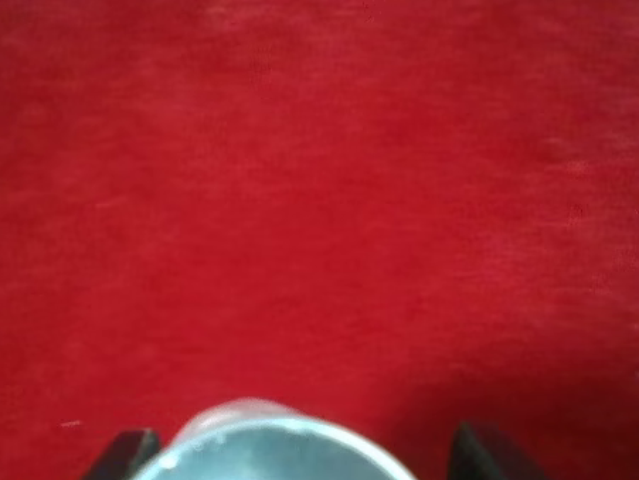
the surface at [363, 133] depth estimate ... 9.3 inches
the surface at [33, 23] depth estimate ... 10.4 inches
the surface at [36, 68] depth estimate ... 10.1 inches
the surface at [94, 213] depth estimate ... 9.3 inches
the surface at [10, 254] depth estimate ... 9.2 inches
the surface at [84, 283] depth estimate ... 9.0 inches
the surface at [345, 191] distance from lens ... 9.1 inches
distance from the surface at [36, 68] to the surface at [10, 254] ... 2.4 inches
